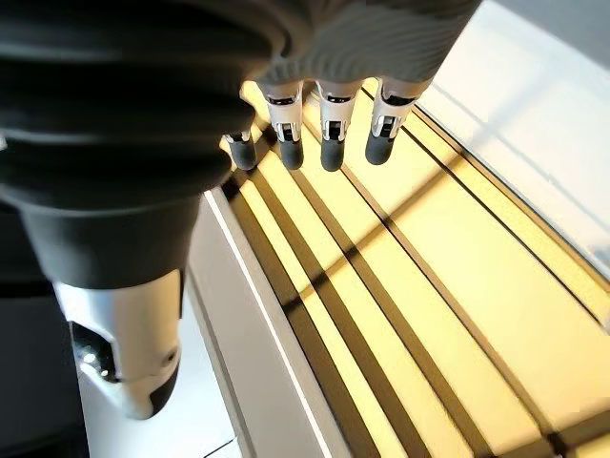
* **camera range to the surface at [254, 58]:** 6.1 cm
* **viewer distance to the surface at [299, 114]:** 16.4 cm
* **the surface at [214, 134] observed depth:** 6.0 cm
